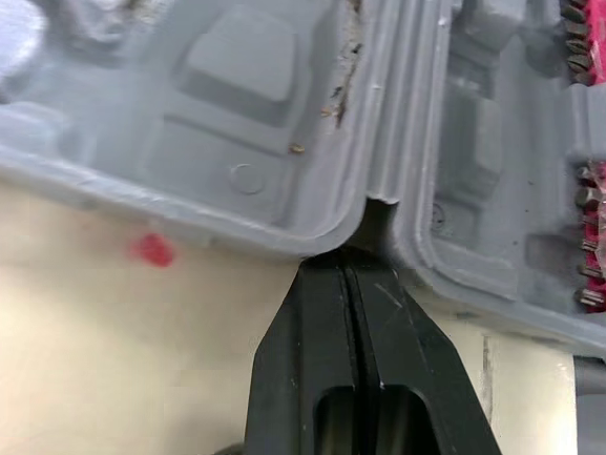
1. What's the distance to pixel column 30, row 156 from the camera position?
approximately 7.1 centimetres
2. Could you estimate how far pixel column 194, row 90 is from the camera?
approximately 9.3 centimetres
3. distance from pixel column 16, row 223 to pixel column 30, row 156?
approximately 1.3 centimetres
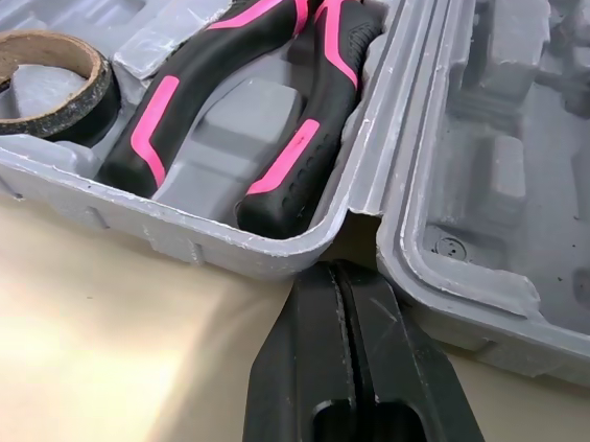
4. What's the distance to pixel column 449, row 177 from the camera position?
approximately 11.4 centimetres
5. Could you estimate how far pixel column 298, row 69 is from the camera?
approximately 12.9 centimetres
6. distance from pixel column 453, row 294 to pixel column 298, row 69?
approximately 8.7 centimetres
